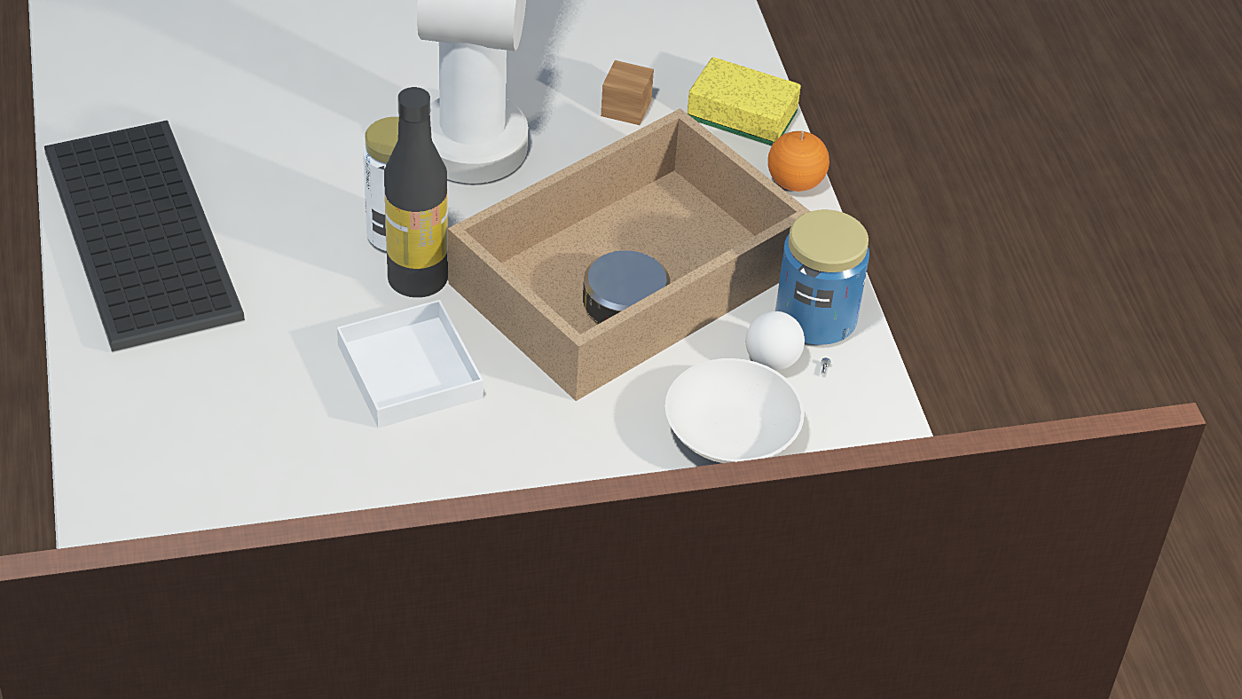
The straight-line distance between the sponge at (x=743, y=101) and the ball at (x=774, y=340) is 0.36 m.
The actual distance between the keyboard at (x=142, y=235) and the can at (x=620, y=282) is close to 0.48 m.
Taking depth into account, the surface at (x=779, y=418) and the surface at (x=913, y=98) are 1.82 m apart.
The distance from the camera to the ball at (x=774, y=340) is 2.15 m.
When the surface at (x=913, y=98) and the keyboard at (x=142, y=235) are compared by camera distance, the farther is the surface at (x=913, y=98).
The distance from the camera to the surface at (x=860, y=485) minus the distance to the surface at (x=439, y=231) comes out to -0.64 m.
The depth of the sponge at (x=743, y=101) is 2.40 m.
